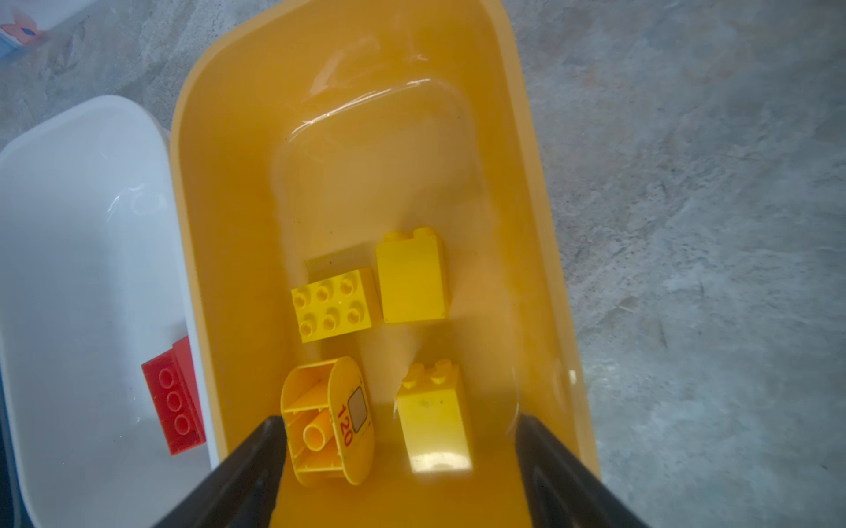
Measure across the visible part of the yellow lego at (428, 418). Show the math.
True span ≈ 3.4 cm
Opposite edges: (401, 423), (467, 412)
Span in the image = √((467 − 401)² + (423 − 412)²) = 67 px
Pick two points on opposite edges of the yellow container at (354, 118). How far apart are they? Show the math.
True span ≈ 16.2 cm
Opposite edges: (193, 299), (554, 237)
Span in the image = √((554 − 193)² + (299 − 237)²) = 366 px
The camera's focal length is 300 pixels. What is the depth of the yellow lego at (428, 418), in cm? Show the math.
Depth = focal length × true span ÷ span in the image = 300 × 3.4 ÷ 67 = 15.2 cm
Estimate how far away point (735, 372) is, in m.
0.144
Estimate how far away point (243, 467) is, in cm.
7.2
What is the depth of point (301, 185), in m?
0.199
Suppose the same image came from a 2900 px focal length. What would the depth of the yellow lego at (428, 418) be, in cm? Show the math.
Depth = focal length × true span ÷ span in the image = 2900 × 3.4 ÷ 67 = 147.2 cm
